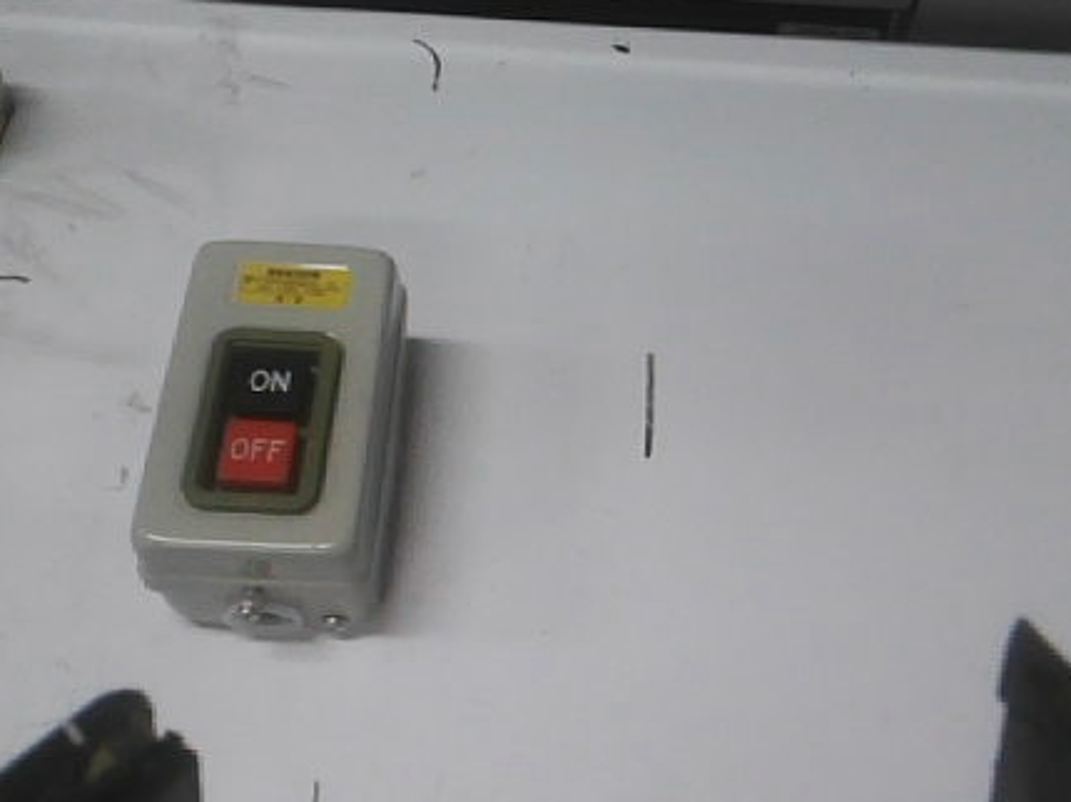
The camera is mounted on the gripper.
How long is the grey switch box from one end to the other (centimetres)? Round it.
Approx. 11 cm.
I'm wondering whether the grey switch box is less wide than 3.5 cm. (yes/no)
No.
How far is the grey switch box from where the picture was taken (centimetres)? Round it.
Approx. 31 cm.
